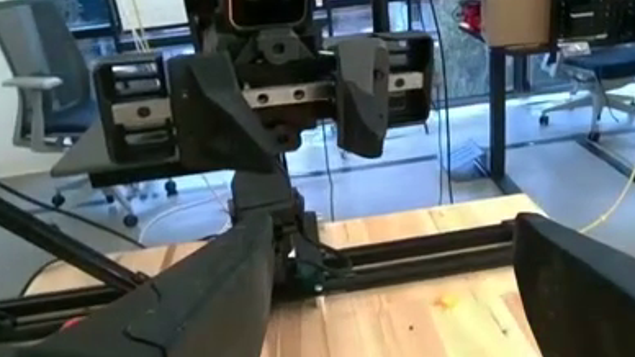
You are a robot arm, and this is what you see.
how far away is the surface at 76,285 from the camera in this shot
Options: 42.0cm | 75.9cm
75.9cm

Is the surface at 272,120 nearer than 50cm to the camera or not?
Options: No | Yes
Yes

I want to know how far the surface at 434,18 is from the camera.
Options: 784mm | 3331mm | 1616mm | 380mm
3331mm

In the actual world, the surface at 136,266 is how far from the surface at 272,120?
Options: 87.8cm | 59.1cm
59.1cm

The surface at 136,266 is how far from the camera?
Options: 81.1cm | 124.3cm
81.1cm

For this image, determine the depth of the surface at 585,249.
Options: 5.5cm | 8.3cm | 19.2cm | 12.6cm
8.3cm

